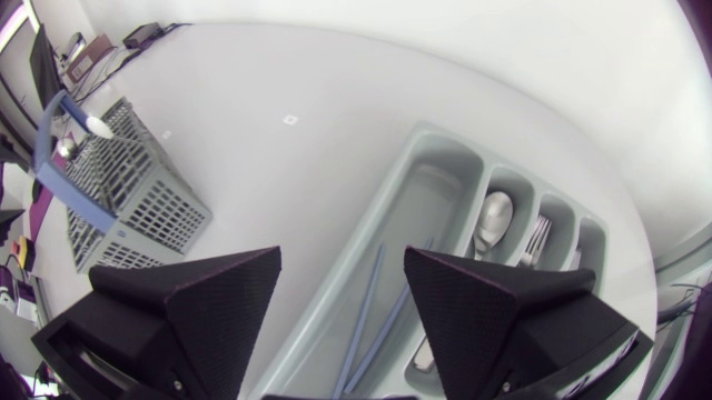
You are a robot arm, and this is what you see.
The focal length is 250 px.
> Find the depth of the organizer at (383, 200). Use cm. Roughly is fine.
Its depth is about 22 cm.
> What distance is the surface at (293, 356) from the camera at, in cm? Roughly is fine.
Somewhere near 17 cm.
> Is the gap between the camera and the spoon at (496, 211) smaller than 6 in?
no
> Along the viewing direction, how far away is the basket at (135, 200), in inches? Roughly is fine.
The camera is 6 in from the basket at (135, 200).
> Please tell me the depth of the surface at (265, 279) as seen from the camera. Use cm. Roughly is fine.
About 9 cm from the camera.
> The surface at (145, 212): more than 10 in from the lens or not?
no
